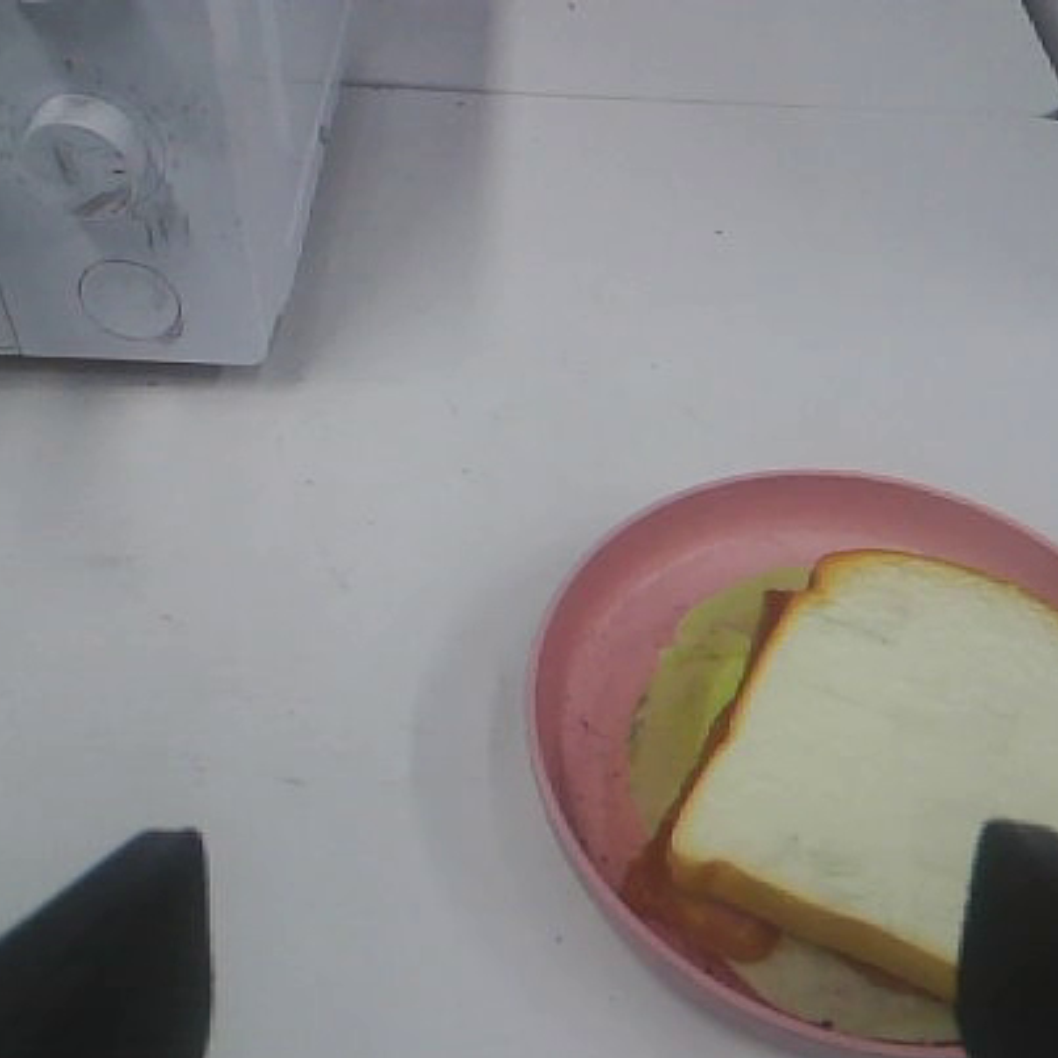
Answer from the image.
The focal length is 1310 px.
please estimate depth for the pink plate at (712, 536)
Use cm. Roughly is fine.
Somewhere near 46 centimetres.
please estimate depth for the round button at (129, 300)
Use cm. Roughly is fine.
Somewhere near 49 centimetres.
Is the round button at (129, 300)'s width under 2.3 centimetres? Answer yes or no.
no
